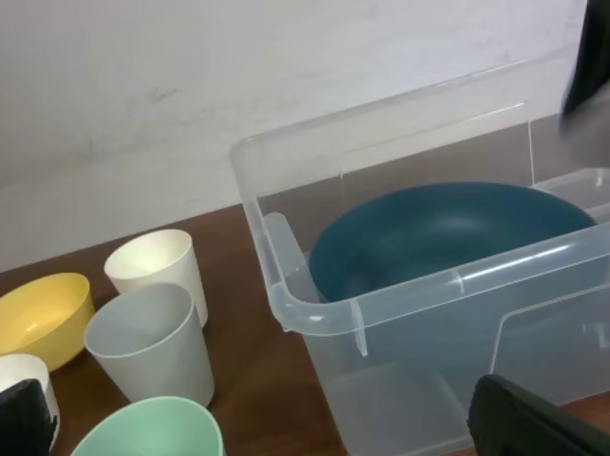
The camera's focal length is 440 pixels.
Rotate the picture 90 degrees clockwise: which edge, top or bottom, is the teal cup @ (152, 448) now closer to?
top

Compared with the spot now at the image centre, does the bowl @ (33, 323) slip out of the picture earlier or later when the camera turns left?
later

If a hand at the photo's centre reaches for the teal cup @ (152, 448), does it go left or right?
left

